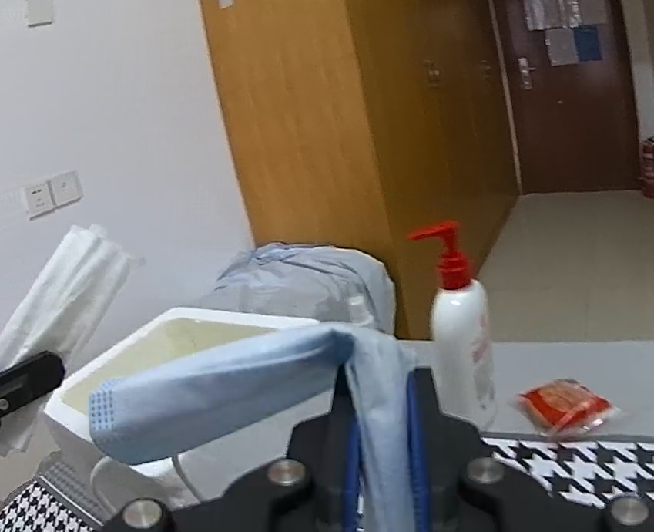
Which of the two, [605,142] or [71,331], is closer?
[71,331]

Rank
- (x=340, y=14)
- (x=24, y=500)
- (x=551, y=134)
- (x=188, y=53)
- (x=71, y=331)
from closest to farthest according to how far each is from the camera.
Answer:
(x=71, y=331)
(x=24, y=500)
(x=340, y=14)
(x=188, y=53)
(x=551, y=134)

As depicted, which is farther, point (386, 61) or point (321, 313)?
point (386, 61)

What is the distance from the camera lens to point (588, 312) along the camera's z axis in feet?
5.98

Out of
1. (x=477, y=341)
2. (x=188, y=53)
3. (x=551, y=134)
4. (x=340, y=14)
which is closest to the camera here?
(x=477, y=341)

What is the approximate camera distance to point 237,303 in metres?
1.49

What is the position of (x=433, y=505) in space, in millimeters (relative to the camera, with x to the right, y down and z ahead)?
(17, 41, 71)

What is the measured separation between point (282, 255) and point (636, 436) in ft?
4.79

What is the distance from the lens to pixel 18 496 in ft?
1.44

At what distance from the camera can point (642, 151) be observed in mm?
2917

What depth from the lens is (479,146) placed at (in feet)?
8.47

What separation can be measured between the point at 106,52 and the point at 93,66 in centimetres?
6.9

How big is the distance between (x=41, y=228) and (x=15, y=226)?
0.272ft

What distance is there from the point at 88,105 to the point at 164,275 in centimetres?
59.3

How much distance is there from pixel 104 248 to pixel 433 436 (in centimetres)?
18.7

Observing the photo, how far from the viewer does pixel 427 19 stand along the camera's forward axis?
75.14 inches

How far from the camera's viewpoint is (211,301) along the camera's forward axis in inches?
61.15

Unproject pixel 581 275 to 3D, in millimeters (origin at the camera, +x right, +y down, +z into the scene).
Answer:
(1280, 53, 2147)

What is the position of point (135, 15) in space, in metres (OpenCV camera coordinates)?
(-0.655, -0.811, 1.314)

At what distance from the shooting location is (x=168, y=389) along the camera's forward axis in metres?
0.11

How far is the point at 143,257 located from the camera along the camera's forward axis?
1.41 meters

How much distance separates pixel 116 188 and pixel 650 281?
7.526 feet

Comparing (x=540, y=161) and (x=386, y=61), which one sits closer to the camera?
(x=386, y=61)
